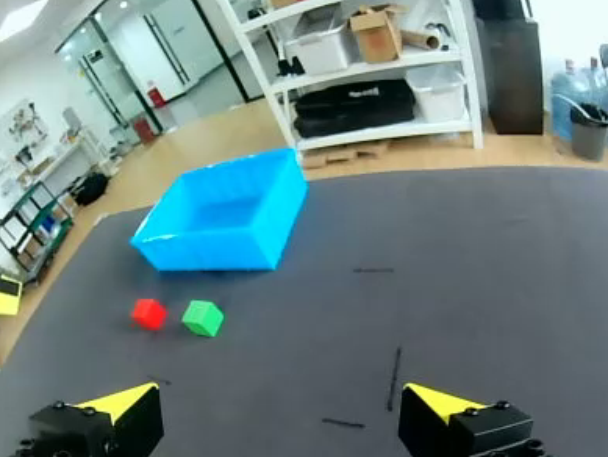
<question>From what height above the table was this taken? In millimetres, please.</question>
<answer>The camera is at 266 mm.</answer>
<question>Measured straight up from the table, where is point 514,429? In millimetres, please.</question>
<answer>Its height is 180 mm.</answer>
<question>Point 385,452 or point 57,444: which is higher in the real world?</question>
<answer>It's point 57,444.</answer>
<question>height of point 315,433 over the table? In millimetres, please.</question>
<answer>It's 0 mm up.</answer>
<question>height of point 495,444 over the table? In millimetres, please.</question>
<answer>It's 180 mm up.</answer>
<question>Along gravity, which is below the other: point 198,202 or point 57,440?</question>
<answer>It's point 198,202.</answer>
